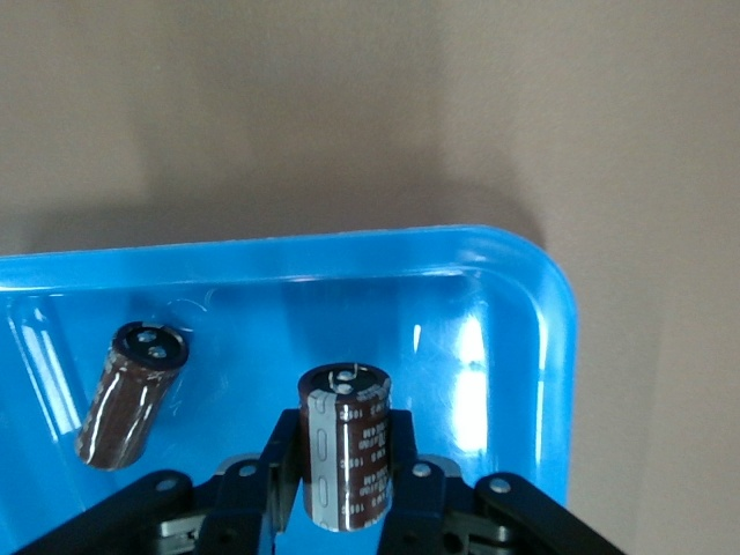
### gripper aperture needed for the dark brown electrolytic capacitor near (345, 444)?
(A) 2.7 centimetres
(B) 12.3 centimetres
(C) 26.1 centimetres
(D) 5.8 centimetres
(A)

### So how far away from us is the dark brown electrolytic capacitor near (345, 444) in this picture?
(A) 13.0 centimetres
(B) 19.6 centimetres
(A)

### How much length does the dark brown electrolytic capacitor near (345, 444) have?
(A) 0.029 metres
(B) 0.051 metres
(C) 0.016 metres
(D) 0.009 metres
(B)

